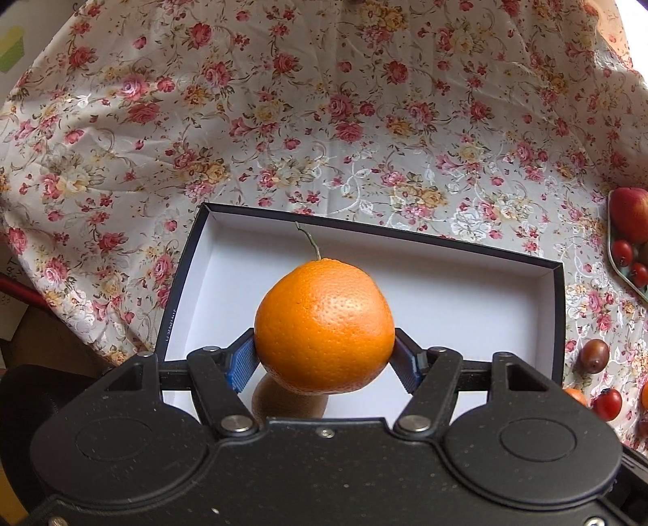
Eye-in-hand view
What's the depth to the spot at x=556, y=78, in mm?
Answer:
235mm.
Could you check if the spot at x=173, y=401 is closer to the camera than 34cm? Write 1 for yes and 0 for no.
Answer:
1
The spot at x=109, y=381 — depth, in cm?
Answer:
6.7cm.
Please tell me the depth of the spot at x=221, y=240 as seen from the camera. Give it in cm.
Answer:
26.7cm.
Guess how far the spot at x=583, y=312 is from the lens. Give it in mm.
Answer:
230mm.
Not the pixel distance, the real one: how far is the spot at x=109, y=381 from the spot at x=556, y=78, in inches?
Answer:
18.2in.
